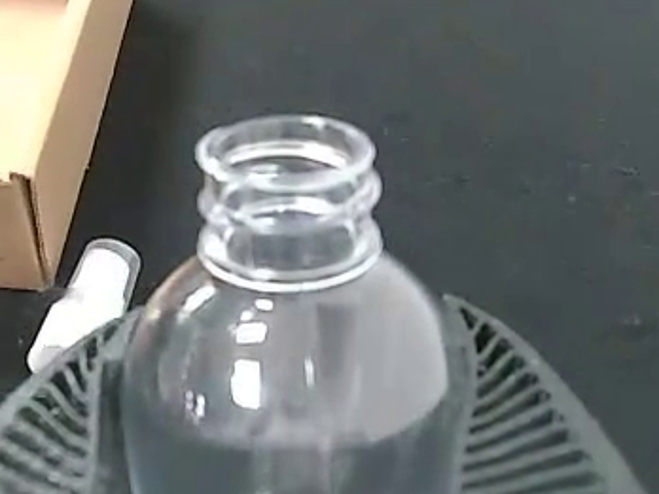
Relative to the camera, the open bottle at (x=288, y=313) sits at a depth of 9.9 cm.
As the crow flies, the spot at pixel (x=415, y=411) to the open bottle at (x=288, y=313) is 1.8 cm.
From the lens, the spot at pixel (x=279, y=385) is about 9.8 cm away.
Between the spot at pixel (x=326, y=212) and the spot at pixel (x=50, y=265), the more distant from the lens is the spot at pixel (x=50, y=265).
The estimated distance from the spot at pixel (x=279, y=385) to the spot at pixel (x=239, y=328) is 0.8 cm.
